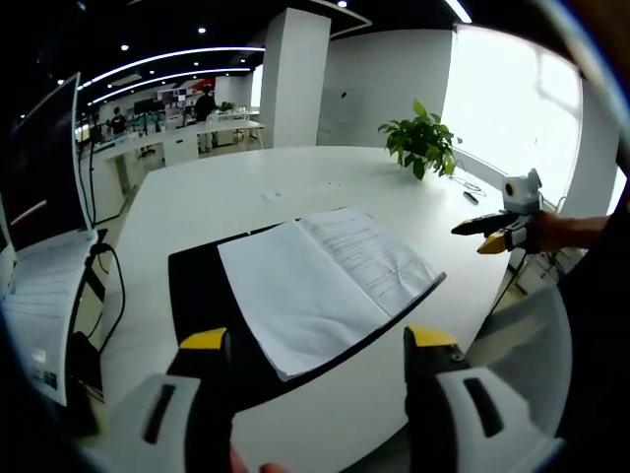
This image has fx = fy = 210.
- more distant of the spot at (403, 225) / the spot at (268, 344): The spot at (403, 225)
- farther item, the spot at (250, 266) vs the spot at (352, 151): The spot at (352, 151)
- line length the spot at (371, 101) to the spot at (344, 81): 72 cm
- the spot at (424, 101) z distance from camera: 194 cm
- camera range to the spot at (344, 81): 272 cm
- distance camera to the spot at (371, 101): 253 cm
